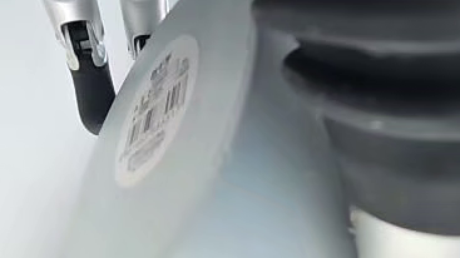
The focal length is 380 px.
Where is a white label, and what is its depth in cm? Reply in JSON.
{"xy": [163, 95], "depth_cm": 10.7}
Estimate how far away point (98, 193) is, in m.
0.123
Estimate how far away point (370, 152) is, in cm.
6.2
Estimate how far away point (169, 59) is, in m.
0.113
